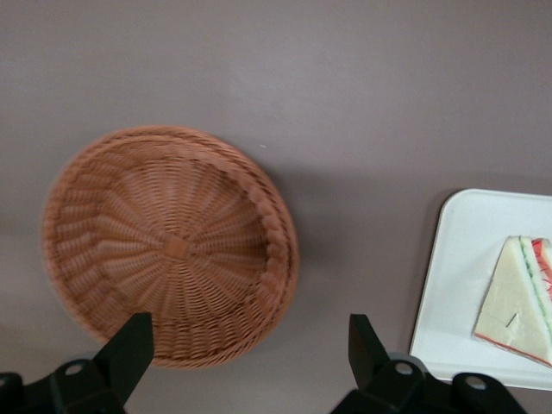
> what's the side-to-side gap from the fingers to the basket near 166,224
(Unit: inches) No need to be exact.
5 inches to the left
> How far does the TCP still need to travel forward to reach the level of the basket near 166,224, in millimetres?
around 252 millimetres
